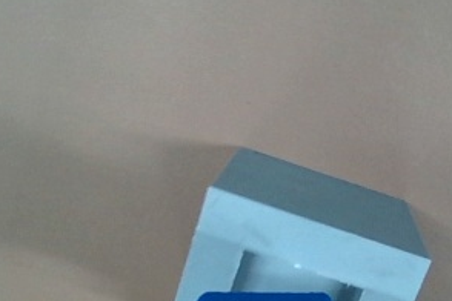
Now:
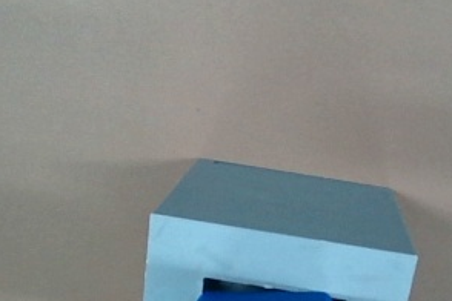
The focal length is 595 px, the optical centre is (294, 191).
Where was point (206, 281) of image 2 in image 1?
[245, 254]
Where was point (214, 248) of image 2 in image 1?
[258, 224]
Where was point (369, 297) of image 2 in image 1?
[383, 290]
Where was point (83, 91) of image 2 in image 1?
[149, 70]
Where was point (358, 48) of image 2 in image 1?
[400, 74]
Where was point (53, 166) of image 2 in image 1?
[107, 132]
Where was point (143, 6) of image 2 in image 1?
[217, 5]
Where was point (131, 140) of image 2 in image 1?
[183, 120]
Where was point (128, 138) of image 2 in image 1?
[181, 119]
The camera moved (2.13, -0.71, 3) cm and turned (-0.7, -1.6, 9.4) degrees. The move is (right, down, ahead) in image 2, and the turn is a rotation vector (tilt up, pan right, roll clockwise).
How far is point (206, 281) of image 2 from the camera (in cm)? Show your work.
Same point in image 1: (245, 254)
Lens distortion: small
With the camera's turn undone = (245, 254) rotated by (0.7, 1.6, -9.4) degrees = (272, 252)
Parallax in x = 272 - 206 = 66 px
Pixels from centre = 272 - 294 = -22 px
Depth = (focal length * move right - pixels from centre * move ahead) / parallax = (595 * 2.13 - (-22) * 3) / 66 = (1267.35 - (-66)) / 66 = 1333.35 / 66 = 20.2 cm
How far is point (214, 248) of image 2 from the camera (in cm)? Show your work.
Same point in image 1: (258, 224)
Lens distortion: small
With the camera's turn undone = (258, 224) rotated by (0.7, 1.6, -9.4) degrees = (280, 221)
Parallax in x = 280 - 214 = 66 px
Pixels from centre = 280 - 294 = -14 px
Depth = (focal length * move right - pixels from centre * move ahead) / parallax = (595 * 2.13 - (-14) * 3) / 66 = (1267.35 - (-42)) / 66 = 1309.35 / 66 = 19.8 cm
